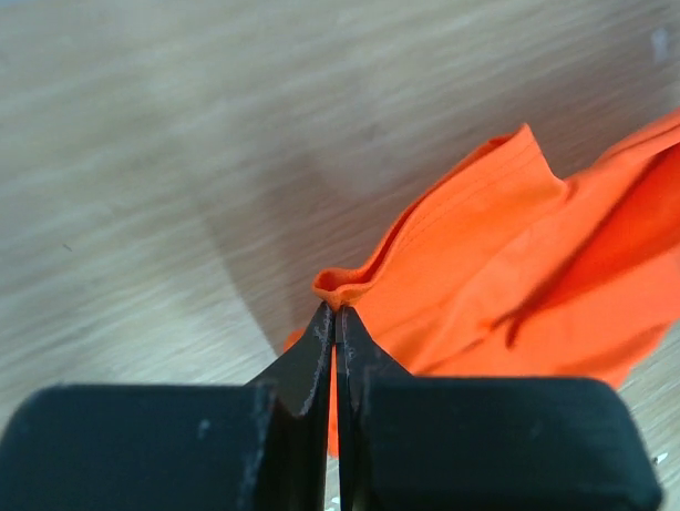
1. What's the distance from my viewpoint to the point at (666, 379)?
A. 27.7 centimeters B. 46.2 centimeters
B. 46.2 centimeters
2. Estimate depth: the point at (508, 26).
A. 37.3 centimeters B. 18.9 centimeters
A. 37.3 centimeters
3. Looking at this photo, what's the depth of the point at (393, 323)?
A. 23.5 centimeters B. 16.4 centimeters C. 48.2 centimeters D. 33.7 centimeters
D. 33.7 centimeters
4. Range to the point at (183, 105)?
A. 59.5 centimeters B. 16.1 centimeters C. 30.9 centimeters
C. 30.9 centimeters
